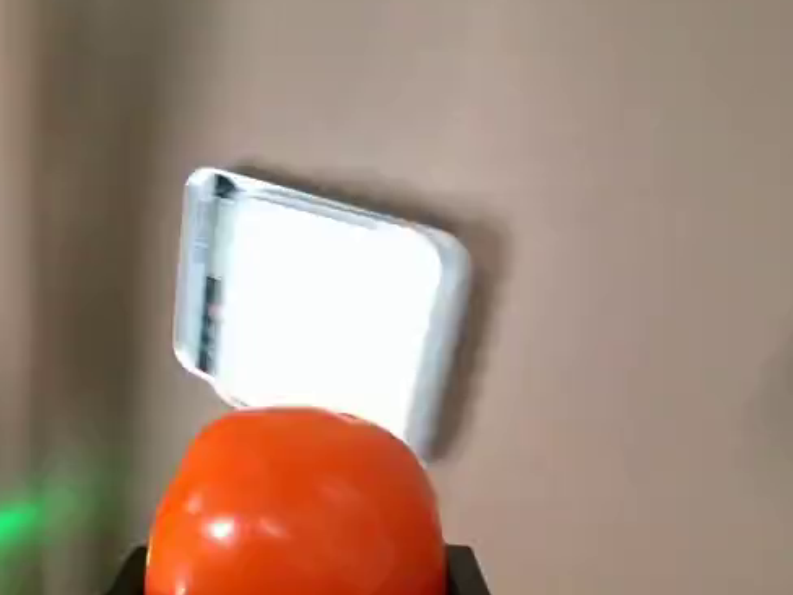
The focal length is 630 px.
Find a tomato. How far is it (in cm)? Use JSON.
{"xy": [299, 563], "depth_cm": 11.9}
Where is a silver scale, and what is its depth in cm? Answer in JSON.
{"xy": [314, 301], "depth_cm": 36.3}
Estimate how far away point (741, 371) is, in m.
0.28
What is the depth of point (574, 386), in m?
0.32
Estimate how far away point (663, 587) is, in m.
0.32
